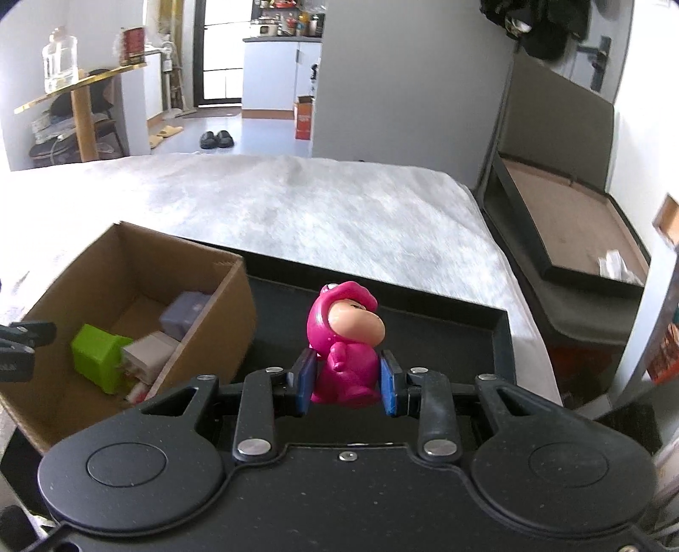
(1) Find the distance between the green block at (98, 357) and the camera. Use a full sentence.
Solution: The range from the camera to the green block at (98, 357) is 18.0 centimeters.
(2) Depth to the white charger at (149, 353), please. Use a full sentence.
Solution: The z-distance from the camera to the white charger at (149, 353) is 20.4 centimeters.
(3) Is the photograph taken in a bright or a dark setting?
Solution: The setting is bright, with ample light throughout the room.
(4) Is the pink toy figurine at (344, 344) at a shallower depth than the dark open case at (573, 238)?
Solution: yes
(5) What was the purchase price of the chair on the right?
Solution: The price of the chair cannot be determined from the photograph.
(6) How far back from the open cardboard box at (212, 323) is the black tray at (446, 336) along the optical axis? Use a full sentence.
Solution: The black tray at (446, 336) sits deeper in the scene than the open cardboard box at (212, 323), by 11.8 centimeters.
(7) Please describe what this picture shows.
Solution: A black gripper holds a pink figurine above a black tray, beside a cardboard box containing colored objects, with a room and a chair in the background.
